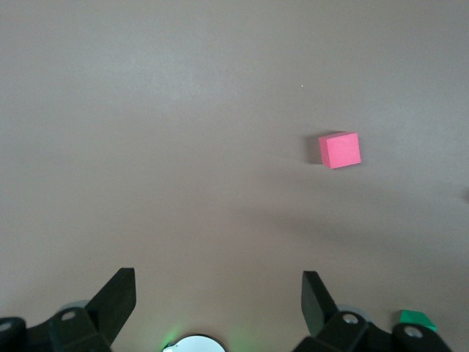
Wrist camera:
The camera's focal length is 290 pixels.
I'd like to know the distance between the green cube @ [411, 317] and the red foam cube @ [339, 147].

About 45.0 centimeters

is the red foam cube @ [339, 147] thinner than 4 centimeters across
True or false?

False

Looking at this photo, what's the depth of the red foam cube @ [339, 147]?

About 54.6 centimeters

